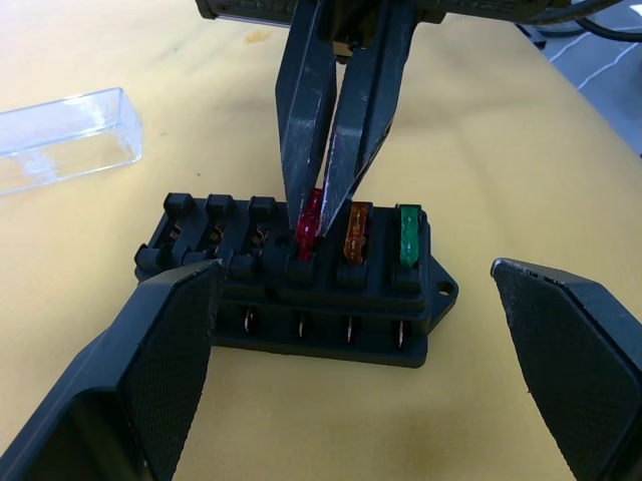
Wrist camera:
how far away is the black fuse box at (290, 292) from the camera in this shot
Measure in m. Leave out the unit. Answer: 0.119
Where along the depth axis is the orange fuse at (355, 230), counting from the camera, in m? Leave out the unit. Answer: 0.119
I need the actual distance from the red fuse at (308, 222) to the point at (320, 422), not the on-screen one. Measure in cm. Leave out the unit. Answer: 5.9
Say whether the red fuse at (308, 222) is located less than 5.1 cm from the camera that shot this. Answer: No
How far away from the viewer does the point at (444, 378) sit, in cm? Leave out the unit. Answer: 11.9
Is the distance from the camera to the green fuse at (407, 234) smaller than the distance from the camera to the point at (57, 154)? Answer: Yes
